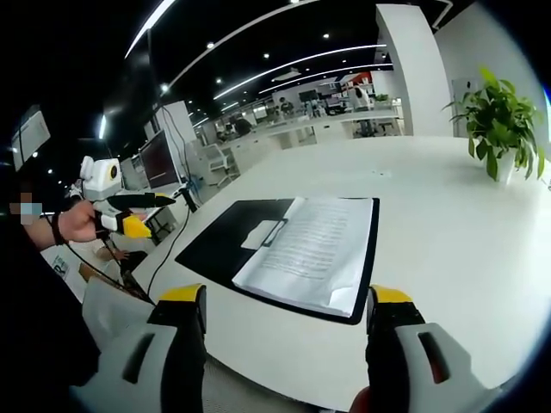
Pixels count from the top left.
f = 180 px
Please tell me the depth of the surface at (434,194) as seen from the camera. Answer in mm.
around 344 millimetres

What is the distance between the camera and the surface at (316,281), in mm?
around 257 millimetres

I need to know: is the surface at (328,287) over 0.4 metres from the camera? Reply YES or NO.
NO

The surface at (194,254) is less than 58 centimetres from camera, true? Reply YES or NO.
YES

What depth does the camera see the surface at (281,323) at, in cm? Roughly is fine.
around 23 centimetres

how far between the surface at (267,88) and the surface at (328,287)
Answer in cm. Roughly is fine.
around 601 centimetres

